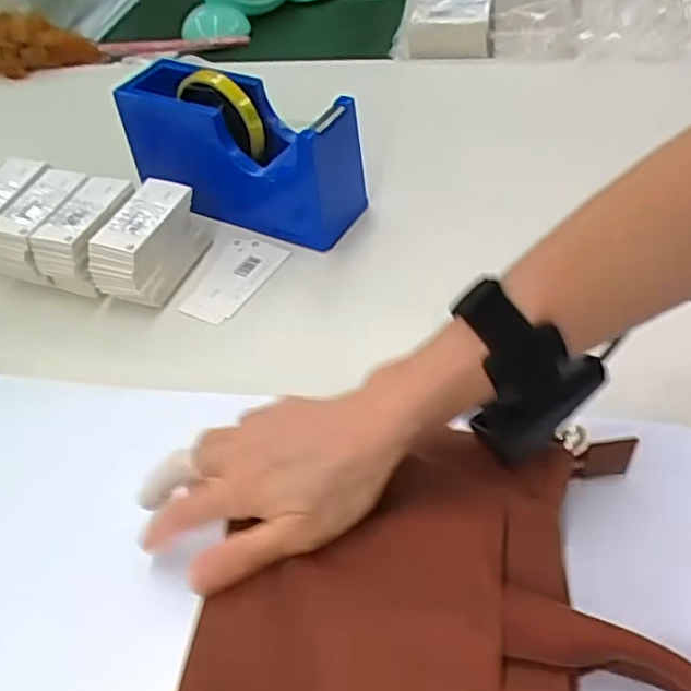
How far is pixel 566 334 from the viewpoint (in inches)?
11.63

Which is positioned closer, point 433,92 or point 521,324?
point 521,324

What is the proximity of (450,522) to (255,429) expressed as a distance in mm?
107

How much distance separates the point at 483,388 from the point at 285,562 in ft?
0.40

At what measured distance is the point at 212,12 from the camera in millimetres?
863

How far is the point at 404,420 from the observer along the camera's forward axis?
0.30 m

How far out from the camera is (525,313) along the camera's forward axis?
0.29 m

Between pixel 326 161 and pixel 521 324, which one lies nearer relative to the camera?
pixel 521 324

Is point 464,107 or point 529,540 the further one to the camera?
point 464,107

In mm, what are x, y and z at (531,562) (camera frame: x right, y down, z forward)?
(88, 104, 318)

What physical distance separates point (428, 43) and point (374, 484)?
1.920ft

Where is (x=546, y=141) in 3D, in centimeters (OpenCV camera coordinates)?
(25.7, -26.1, 85.5)

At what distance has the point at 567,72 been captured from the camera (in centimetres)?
75.3

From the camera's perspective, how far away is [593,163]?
89.3cm

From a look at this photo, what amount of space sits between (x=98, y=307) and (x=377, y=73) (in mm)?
437

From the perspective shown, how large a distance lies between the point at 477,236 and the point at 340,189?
18.42 inches

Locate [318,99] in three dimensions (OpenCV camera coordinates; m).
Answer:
(-0.033, -0.294, 0.799)

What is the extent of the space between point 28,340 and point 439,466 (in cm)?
34.4

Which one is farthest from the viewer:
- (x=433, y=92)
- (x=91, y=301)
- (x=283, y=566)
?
(x=433, y=92)

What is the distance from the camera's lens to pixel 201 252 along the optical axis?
1.775 feet

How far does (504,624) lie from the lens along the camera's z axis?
11.42 inches

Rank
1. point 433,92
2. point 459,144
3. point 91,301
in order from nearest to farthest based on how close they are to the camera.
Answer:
point 91,301 < point 433,92 < point 459,144

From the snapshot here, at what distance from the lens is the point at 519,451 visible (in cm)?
35.0
